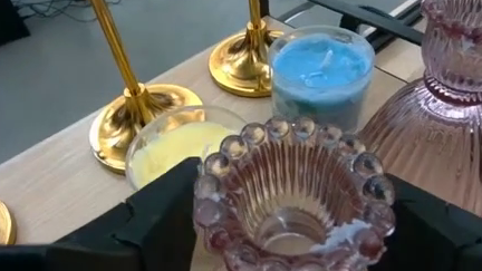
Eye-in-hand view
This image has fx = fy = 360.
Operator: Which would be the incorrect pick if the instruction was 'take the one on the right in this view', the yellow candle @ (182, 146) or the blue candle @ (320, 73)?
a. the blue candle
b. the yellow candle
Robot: b
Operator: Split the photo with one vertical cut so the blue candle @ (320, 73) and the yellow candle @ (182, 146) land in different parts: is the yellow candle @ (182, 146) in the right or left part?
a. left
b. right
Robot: a
